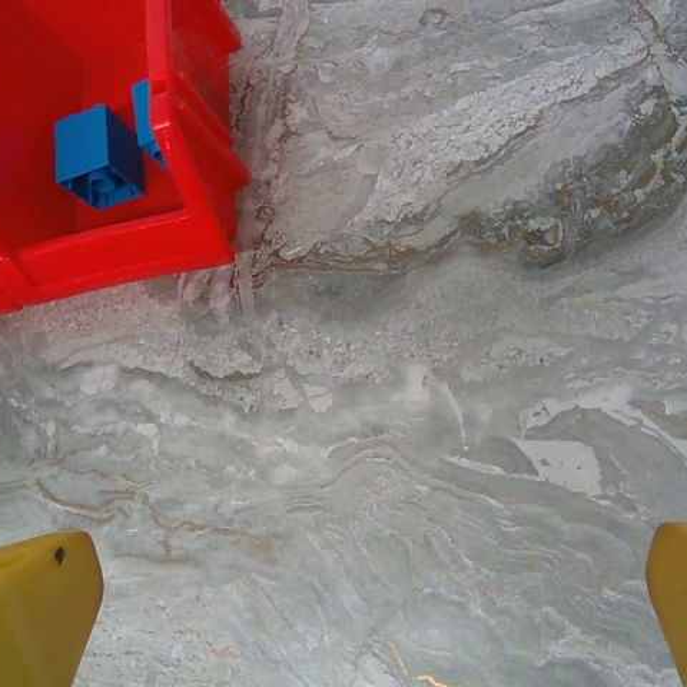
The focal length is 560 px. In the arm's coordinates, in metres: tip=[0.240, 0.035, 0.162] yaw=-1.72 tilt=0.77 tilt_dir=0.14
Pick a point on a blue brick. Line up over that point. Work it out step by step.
Blue brick: at (95, 155)
Where the gripper would land: (471, 525)
Error right in the picture ≈ -0.173 m
Error up in the picture ≈ 0.183 m
Picture right, in the arm's axes = (cos(yaw), sin(yaw)) = (cos(-1.72), sin(-1.72)) = (-0.149, -0.989)
Picture up, in the arm's axes = (-sin(yaw), cos(yaw)) = (0.989, -0.149)
Move = error right × picture right + error up × picture up = -0.173 × (-0.149, -0.989) + 0.183 × (0.989, -0.149) = (0.207, 0.144) m
New position = tip + move = (0.240, 0.035) + (0.207, 0.144) = (0.447, 0.179) m
Distance to move = √(0.207² + 0.144²) = 0.252 m
Lined up already (within 0.02 m)? 0.252 ≥ 0.02, so no
